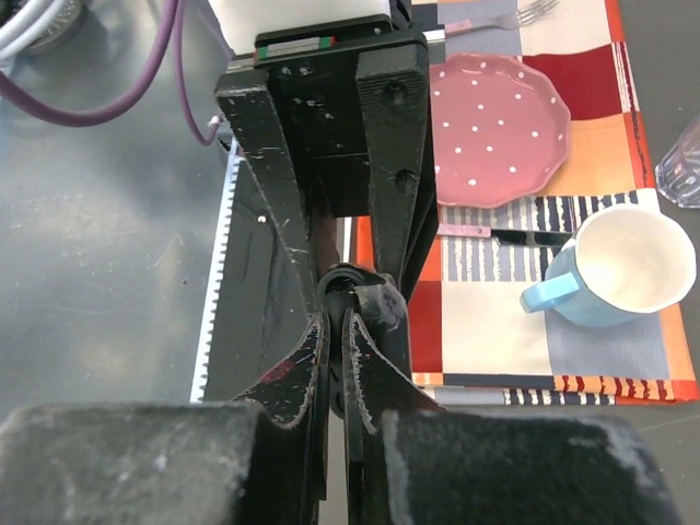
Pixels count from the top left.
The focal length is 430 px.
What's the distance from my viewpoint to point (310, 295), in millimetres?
183 millimetres.
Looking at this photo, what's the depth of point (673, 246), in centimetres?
30.9 centimetres.
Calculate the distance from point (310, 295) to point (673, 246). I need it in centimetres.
28.3 centimetres.
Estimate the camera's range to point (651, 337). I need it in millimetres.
378 millimetres.
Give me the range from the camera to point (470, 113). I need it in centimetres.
47.5 centimetres.
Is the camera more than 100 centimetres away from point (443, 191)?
No.
